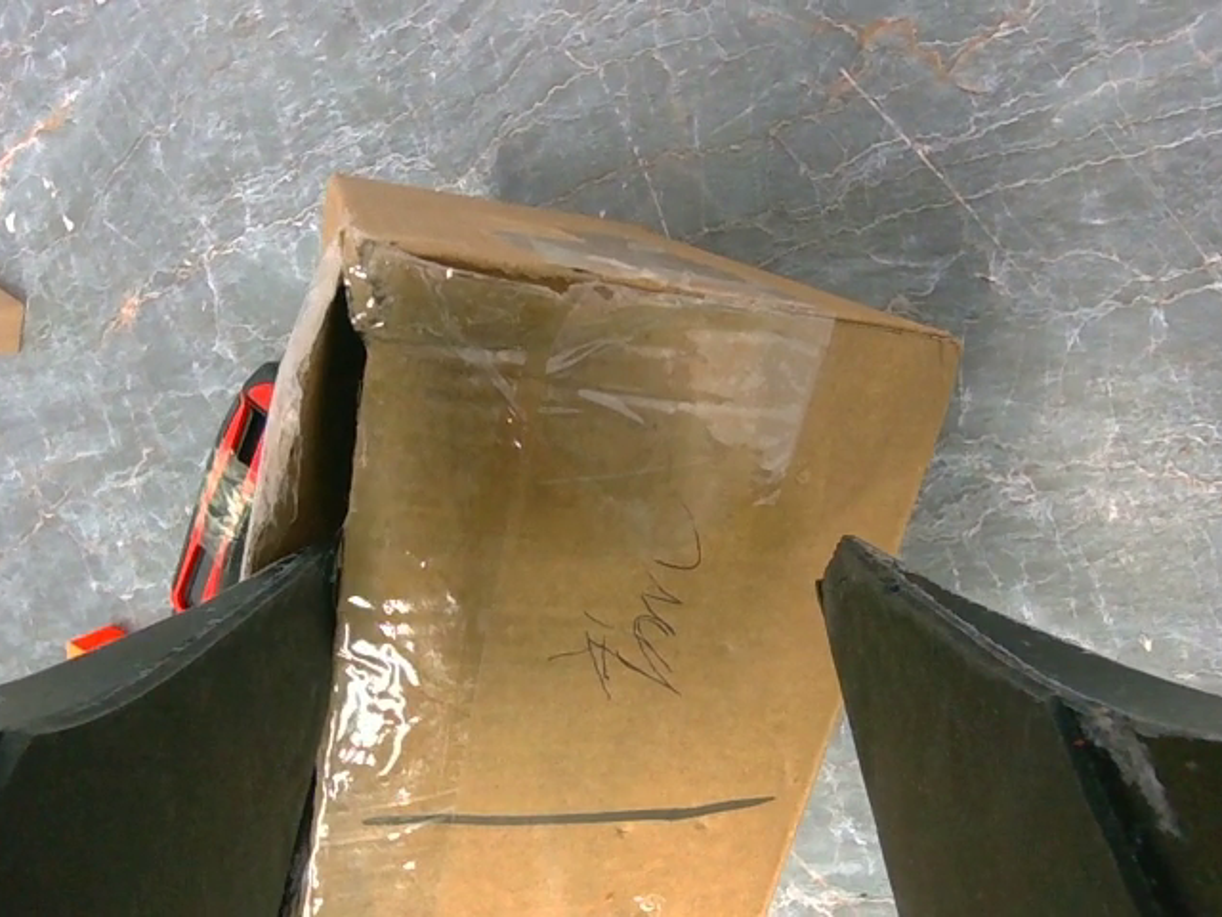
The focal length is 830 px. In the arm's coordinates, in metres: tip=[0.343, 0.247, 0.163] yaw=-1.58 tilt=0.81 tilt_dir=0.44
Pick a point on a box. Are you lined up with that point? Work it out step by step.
Box: at (617, 419)
Where the gripper would land if lowered vertically: (584, 554)
Offset right in the picture ≈ 0.009 m
Offset up in the picture ≈ 0.026 m
Picture right, in the arm's axes = (cos(yaw), sin(yaw)) = (cos(-1.58), sin(-1.58)) = (-0.009, -1.000)
Picture up, in the arm's axes = (-sin(yaw), cos(yaw)) = (1.000, -0.009)
Move = offset right × picture right + offset up × picture up = 0.009 × (-0.009, -1.000) + 0.026 × (1.000, -0.009) = (0.026, -0.009) m
Target = tip + move = (0.343, 0.247) + (0.026, -0.009) = (0.369, 0.238) m
Length of the move = √(0.026² + (-0.009)²) = 0.028 m
Lined up (within 0.02 m)? 0.028 ≥ 0.02, so no
